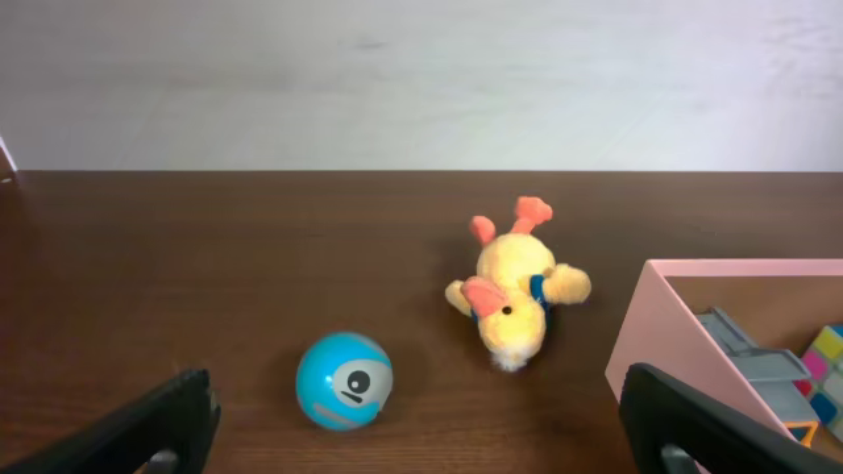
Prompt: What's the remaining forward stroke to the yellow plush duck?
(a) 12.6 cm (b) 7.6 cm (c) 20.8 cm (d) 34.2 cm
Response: (c)

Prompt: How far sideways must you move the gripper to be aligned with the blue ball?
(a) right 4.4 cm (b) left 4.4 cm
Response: (b)

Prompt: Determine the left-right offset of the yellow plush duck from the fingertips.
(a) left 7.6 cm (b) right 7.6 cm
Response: (b)

